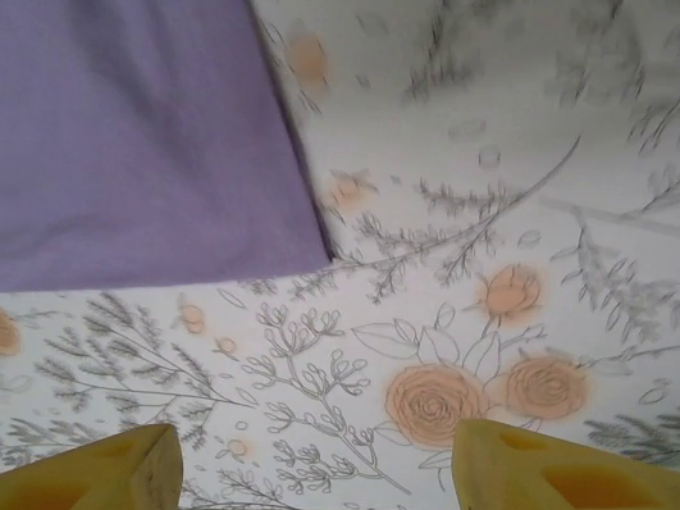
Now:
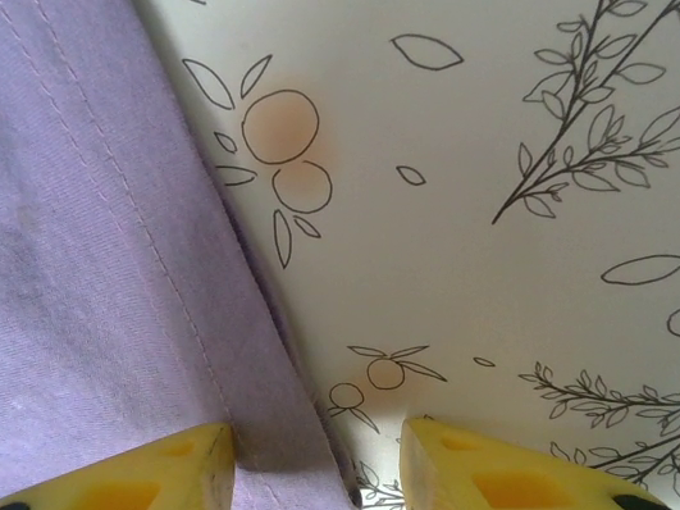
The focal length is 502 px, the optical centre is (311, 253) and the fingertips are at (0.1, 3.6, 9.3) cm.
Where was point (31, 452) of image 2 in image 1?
[154, 237]
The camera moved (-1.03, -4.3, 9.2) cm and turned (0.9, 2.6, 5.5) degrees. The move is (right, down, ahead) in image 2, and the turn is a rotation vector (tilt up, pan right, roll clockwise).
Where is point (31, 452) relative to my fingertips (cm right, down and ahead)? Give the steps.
Match in image 1: (154, 237)
Lens distortion: small
Corrected for the turn = (154, 237) rotated by (-0.9, -2.6, -5.5) degrees = (128, 261)
Disparity in y = 261 − 452 = -191 px
Pixels from centre = 261 − 253 = 8 px
Depth = (focal length × move down − pixels from centre × move ahead) ÷ disparity = (502 × (-4.3) − 8 × 9.2) ÷ (-191) = (-2158.6 − 73.6) ÷ (-191) = -2232.2 ÷ (-191) = 11.7 cm
Right of the camera = (x − centre x) × depth ÷ focal length = (31 − 311) × 11.7 ÷ 502 = -6.5 cm
Down from the camera = (y − centre y) × depth ÷ focal length = (452 − 253) × 11.7 ÷ 502 = 4.6 cm
Offset = (right, down, depth) − fingertips = (-6.5, 4.6, 11.7) − (0.1, 3.6, 9.3) = (-6.6, 1.0, 2.4) cm
If I closed now, would that point be between the fingertips? no
